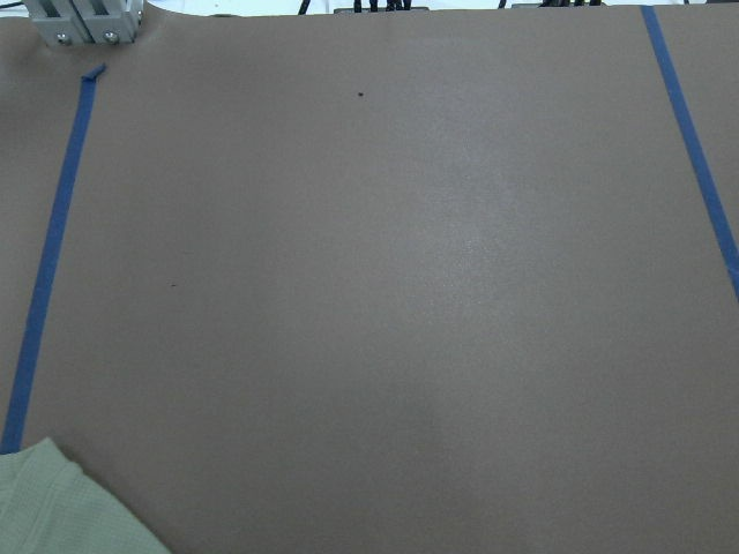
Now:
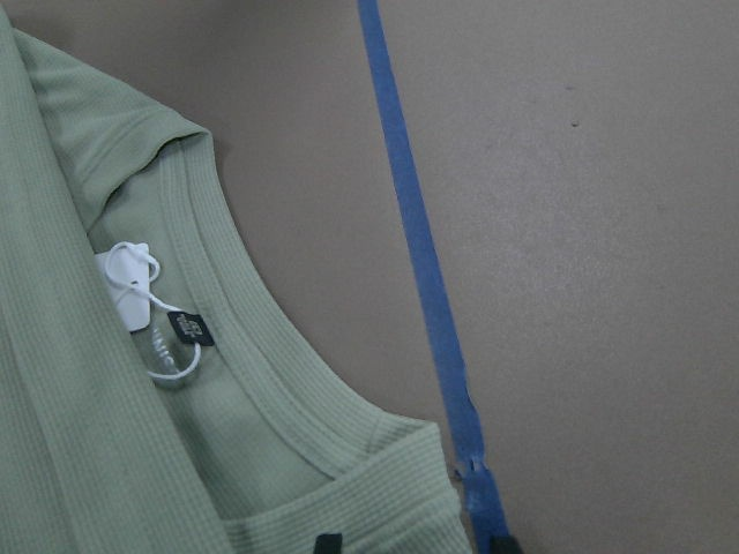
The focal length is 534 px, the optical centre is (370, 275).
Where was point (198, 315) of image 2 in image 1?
out of view
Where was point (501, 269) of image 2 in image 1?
[74, 393]
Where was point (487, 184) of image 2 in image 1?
[95, 321]
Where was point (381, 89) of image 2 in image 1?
[57, 223]
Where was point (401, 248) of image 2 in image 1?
[15, 364]
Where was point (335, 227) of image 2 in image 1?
out of view
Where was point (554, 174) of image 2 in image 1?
[143, 322]
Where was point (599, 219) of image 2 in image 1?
[156, 364]
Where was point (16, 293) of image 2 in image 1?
out of view
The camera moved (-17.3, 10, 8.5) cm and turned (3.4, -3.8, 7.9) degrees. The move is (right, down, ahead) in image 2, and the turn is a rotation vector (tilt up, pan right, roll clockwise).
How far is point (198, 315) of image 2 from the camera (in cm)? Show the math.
Match in image 1: out of view, so can't triangulate
Depth ≈ 20.0 cm
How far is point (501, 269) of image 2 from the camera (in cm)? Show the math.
Match in image 1: (74, 393)
Lens distortion: small
Corrected for the turn = (74, 393) rotated by (-3.4, 3.8, -7.9) degrees = (135, 459)
Shift in x = 135 - 501 = -366 px
Pixels from centre = 135 - 370 = -235 px
Depth = (focal length * move right - pixels from centre * move ahead) / shift = (534 * (-17.3) - (-235) * 8.5) / (-366) = (-9238.2 - (-1997.5)) / (-366) = -7240.7 / (-366) = 19.8 cm
